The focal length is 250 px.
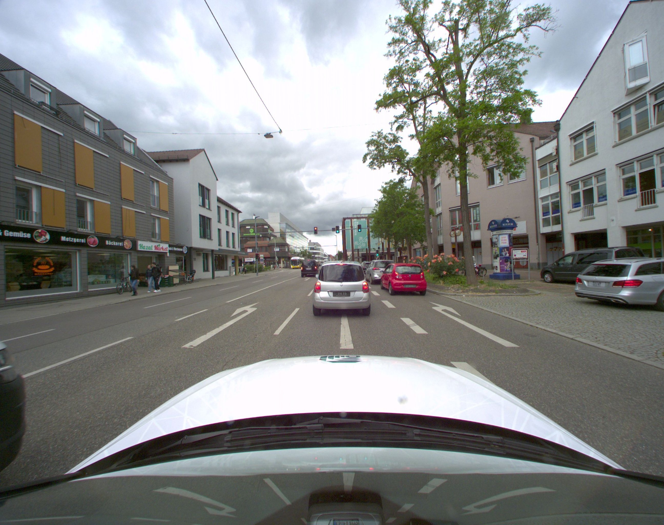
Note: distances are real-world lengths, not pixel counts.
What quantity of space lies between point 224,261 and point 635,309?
3890 cm

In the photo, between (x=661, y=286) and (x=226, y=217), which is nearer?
(x=661, y=286)

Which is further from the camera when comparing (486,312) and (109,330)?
(486,312)

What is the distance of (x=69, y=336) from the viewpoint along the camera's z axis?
5.68 m

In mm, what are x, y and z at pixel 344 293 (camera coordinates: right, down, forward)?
(220, 872, 6801)

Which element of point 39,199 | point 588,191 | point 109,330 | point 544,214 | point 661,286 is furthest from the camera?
point 544,214

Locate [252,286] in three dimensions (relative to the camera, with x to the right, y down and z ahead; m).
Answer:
(-5.76, 1.71, 16.97)

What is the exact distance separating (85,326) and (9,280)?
26.6 feet

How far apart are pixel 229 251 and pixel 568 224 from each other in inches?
1450

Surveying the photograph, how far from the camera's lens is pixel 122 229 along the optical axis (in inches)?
622

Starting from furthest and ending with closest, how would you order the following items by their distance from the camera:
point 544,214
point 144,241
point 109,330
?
point 544,214 > point 144,241 > point 109,330

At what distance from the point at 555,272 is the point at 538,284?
1.27m

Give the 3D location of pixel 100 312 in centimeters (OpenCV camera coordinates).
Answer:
(-845, 183, 888)

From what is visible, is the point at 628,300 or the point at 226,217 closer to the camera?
the point at 628,300

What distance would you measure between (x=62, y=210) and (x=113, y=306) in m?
6.28

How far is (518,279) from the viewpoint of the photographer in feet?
54.3

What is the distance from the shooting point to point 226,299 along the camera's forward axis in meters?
10.5

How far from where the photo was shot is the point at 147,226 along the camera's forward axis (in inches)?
706

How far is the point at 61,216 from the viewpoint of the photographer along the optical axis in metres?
12.3

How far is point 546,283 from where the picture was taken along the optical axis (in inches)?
547

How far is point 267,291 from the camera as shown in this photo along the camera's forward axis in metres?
13.1

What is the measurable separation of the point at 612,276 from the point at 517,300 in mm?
2543

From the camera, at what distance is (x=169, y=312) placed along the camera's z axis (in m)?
8.07
